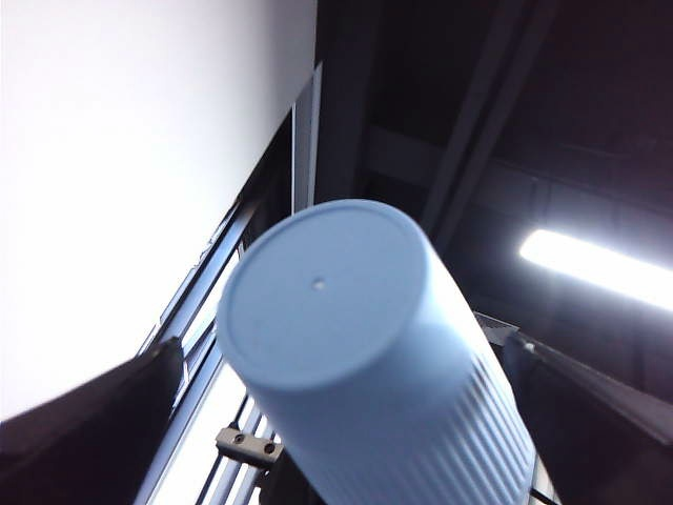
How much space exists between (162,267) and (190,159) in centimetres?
29.8

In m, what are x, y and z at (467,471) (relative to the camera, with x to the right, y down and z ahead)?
(0.028, 0.050, 0.109)

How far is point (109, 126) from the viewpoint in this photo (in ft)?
2.920

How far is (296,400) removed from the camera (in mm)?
98

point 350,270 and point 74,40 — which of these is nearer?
point 350,270

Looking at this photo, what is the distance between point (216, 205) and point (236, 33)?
19.50 inches

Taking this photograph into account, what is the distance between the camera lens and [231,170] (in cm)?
148.3

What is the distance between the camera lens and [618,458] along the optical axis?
0.256ft

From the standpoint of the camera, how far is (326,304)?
10.6cm

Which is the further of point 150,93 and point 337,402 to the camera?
point 150,93

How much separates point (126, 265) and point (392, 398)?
1133 millimetres

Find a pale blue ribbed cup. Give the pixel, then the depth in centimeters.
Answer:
(347, 316), 10.2 centimeters

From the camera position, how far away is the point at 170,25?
0.943 m

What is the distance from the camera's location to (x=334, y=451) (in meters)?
0.107

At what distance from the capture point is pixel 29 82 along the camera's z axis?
69.8 cm

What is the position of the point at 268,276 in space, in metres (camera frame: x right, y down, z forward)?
(-0.019, 0.006, 0.117)

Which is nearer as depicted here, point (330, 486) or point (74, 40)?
point (330, 486)

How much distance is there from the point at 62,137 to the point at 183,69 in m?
0.337

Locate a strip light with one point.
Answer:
(594, 267)
